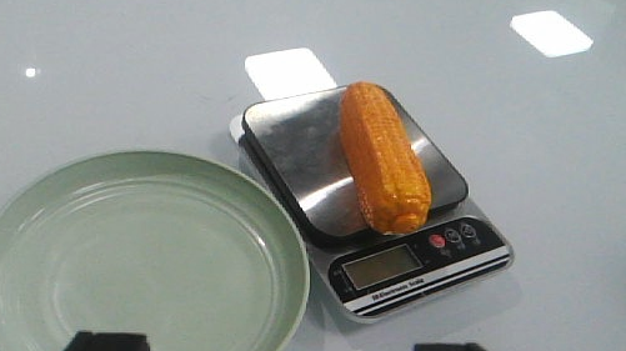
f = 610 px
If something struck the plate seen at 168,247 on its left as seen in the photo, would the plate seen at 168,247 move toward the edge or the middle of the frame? The middle.
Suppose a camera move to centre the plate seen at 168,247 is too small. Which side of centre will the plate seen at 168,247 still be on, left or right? Left.
